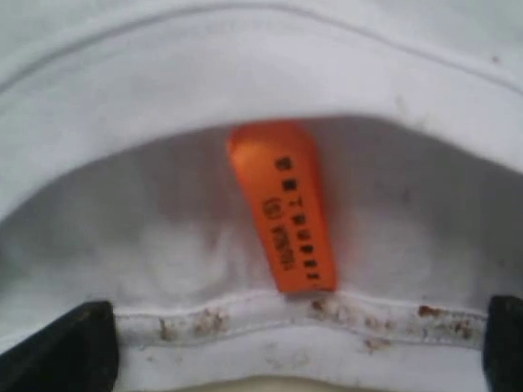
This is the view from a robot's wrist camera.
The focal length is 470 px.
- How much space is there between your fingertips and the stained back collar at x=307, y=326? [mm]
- About 3 millimeters.
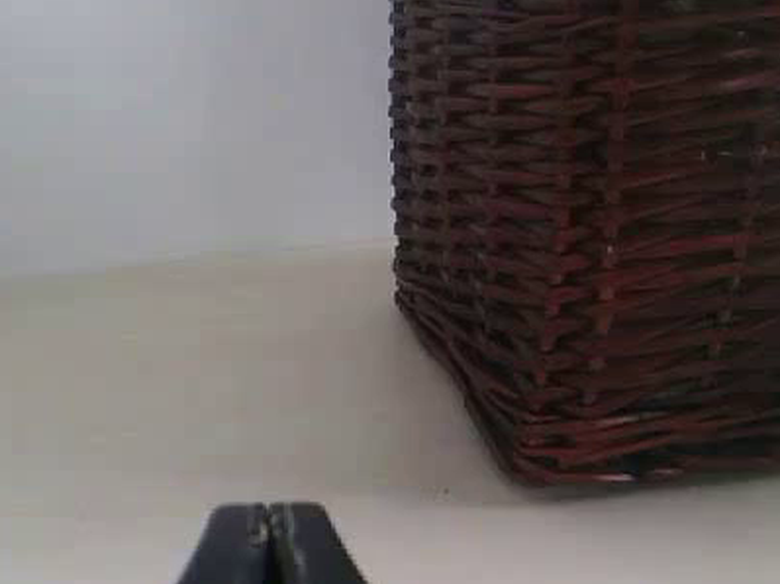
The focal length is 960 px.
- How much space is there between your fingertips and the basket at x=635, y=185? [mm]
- About 289 millimeters.
